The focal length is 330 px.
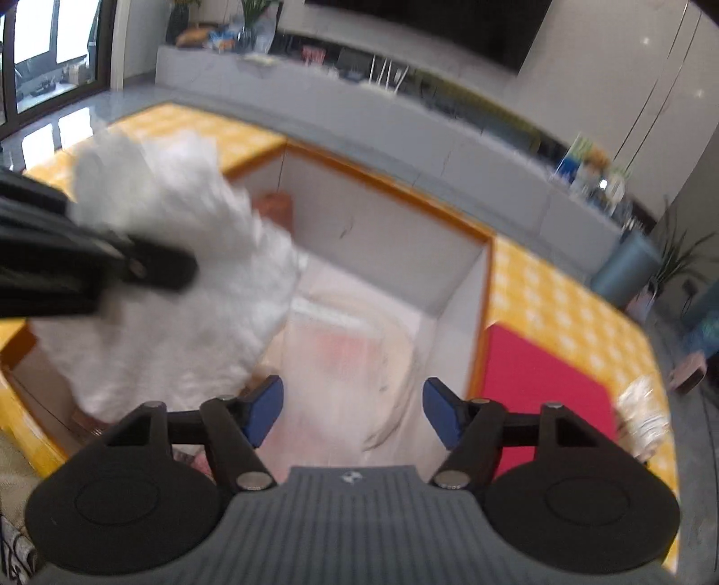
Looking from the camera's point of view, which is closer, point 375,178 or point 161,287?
point 161,287

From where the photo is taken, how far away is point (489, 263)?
0.783ft

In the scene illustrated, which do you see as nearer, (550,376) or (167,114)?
(550,376)

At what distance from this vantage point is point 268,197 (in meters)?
0.28

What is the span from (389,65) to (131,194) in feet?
5.98

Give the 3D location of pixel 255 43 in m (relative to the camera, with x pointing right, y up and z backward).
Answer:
(-0.600, 1.569, -1.526)

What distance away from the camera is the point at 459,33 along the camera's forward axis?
115.8 centimetres

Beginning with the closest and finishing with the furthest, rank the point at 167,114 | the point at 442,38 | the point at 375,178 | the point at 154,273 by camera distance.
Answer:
1. the point at 154,273
2. the point at 375,178
3. the point at 167,114
4. the point at 442,38

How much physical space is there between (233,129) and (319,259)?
0.36 m

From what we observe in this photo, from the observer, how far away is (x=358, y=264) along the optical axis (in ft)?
1.10

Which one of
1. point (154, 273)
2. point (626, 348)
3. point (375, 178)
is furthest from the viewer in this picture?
point (626, 348)

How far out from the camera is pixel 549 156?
1.46 m

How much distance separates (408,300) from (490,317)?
145mm

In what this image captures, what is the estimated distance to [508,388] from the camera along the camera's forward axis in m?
0.16

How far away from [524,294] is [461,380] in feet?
1.01

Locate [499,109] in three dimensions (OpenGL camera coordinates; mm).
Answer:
(753, 1006, -1425)

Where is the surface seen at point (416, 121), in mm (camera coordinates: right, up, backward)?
(293, 862, -1420)

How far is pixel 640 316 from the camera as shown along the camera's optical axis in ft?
4.41

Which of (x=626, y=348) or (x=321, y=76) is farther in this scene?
(x=321, y=76)

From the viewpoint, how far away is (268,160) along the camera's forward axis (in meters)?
0.28

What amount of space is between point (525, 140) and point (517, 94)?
10.16 inches

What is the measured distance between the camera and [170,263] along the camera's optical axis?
115 millimetres

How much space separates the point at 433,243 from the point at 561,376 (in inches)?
6.31
